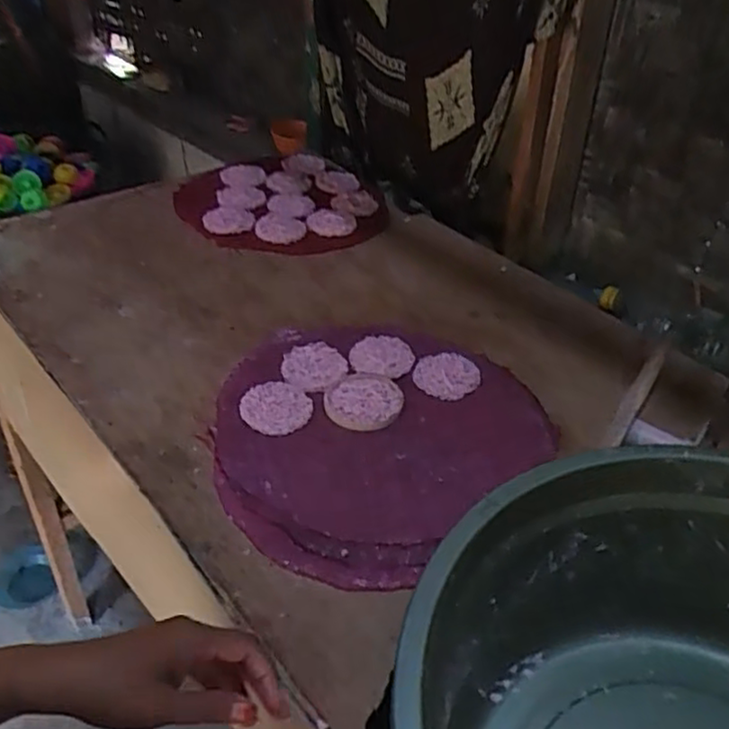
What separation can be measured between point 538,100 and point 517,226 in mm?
238

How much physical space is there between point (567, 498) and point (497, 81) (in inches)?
30.96

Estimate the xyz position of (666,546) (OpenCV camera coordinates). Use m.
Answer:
(0.232, 0.140, 0.547)

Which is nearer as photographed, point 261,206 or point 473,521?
point 473,521

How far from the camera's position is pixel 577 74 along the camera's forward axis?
1.042 m

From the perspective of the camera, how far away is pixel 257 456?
2.400 feet

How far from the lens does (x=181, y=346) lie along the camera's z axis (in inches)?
34.85

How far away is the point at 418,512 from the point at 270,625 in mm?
169

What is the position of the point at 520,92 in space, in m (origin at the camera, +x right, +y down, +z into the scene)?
(0.230, -0.401, 1.048)

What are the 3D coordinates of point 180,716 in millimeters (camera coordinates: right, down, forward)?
(-111, 212, 428)

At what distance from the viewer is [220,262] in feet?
3.365

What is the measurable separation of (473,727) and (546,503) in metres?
0.172

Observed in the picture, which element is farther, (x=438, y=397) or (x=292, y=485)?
(x=438, y=397)

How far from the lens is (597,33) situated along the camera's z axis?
100.6 centimetres

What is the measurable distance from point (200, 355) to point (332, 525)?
12.46 inches

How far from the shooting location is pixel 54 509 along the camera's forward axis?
1375 mm

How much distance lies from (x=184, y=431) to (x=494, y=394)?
34.9 cm

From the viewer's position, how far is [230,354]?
2.829ft

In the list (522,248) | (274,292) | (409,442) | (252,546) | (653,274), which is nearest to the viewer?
(252,546)

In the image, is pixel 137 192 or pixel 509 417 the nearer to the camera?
pixel 509 417

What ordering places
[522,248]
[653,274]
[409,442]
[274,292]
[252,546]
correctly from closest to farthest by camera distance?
[252,546] → [409,442] → [274,292] → [653,274] → [522,248]

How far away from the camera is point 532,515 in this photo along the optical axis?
0.493 meters

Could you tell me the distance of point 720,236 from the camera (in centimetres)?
102.4
